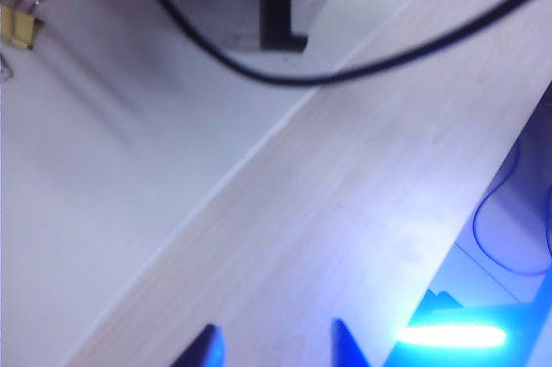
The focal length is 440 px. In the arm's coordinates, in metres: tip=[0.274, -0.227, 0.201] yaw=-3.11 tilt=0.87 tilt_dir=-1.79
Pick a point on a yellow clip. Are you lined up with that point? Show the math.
Yellow clip: at (21, 26)
Where the gripper would land, going straight down: (212, 314)
Error right in the image ~ -0.105 m
Error up in the image ~ 0.125 m
Image right, in the arm's axes = (cos(yaw), sin(yaw)) = (cos(-3.11), sin(-3.11)) = (-1.000, -0.032)
Image up, in the arm's axes = (-sin(yaw), cos(yaw)) = (0.032, -1.000)
Move = error right * image right + error up * image up = -0.105 * (-1.000, -0.032) + 0.125 * (0.032, -1.000) = (0.109, -0.122) m
Goal = tip + move = (0.274, -0.227) + (0.109, -0.122) = (0.383, -0.349) m
Distance to move = sqrt(0.109**2 + (-0.122)**2) = 0.164 m
Lined up (within 0.02 m)? 0.164 >= 0.02, so no
